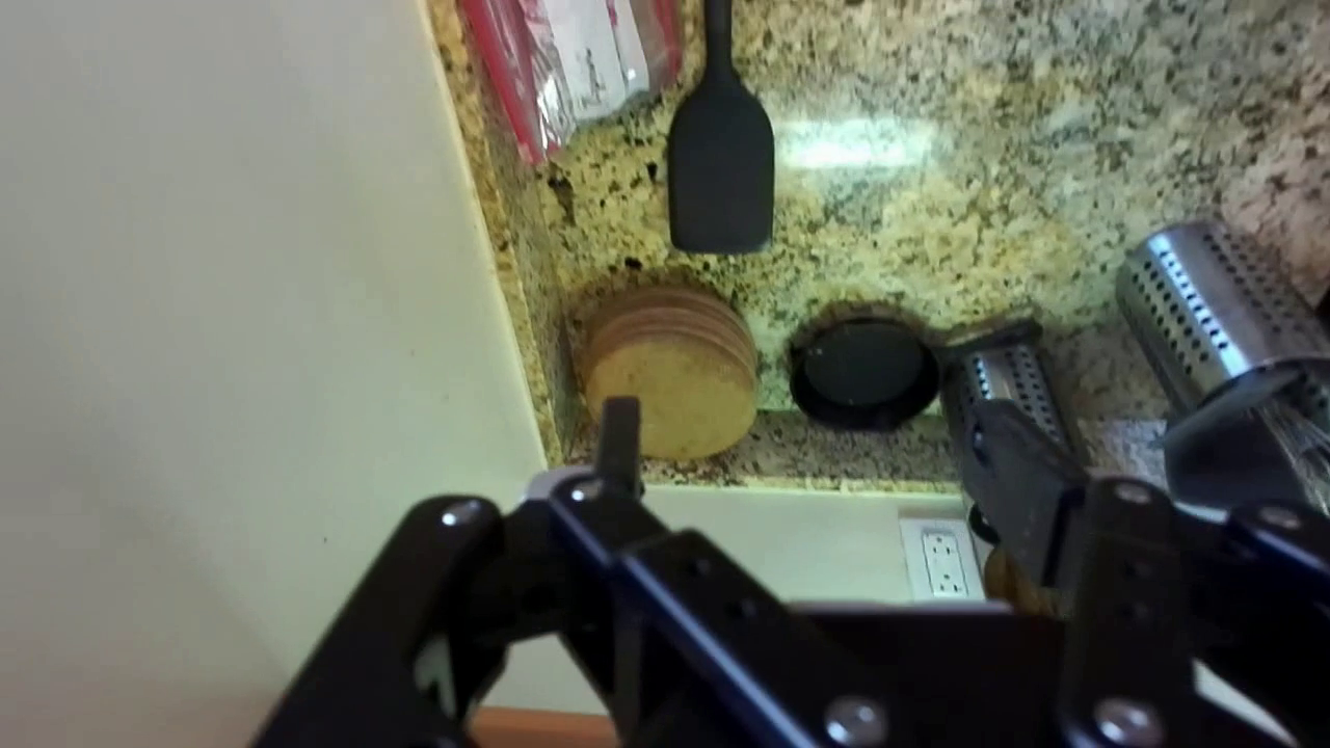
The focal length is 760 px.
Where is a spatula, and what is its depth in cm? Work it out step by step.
Position in the image: (722, 166)
Edges: (670, 127), (772, 127)
Apparent span = 772 - 670 = 102 px
True span ≈ 8.7 cm
Distance = focal length * true span / apparent span = 760 * 8.7 / 102 = 64.8 cm
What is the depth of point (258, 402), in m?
0.351
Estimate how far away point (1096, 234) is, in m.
0.712
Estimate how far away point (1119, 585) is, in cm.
9.2
